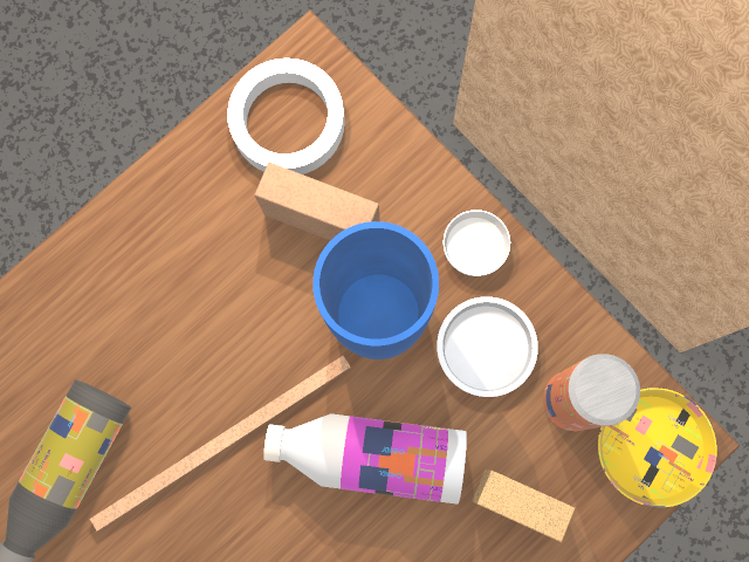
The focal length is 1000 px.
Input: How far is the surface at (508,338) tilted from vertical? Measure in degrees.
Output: ~90 degrees
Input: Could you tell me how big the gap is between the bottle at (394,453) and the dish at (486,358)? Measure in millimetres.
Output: ~34mm
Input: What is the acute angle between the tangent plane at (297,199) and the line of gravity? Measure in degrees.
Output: ~90 degrees
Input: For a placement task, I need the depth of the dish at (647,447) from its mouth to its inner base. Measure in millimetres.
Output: ~16mm
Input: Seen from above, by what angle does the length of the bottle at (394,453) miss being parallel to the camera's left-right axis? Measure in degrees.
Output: ~7 degrees
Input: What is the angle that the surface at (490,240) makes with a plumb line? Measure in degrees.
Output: ~90 degrees
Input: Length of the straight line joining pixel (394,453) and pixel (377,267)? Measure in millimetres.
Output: ~163mm
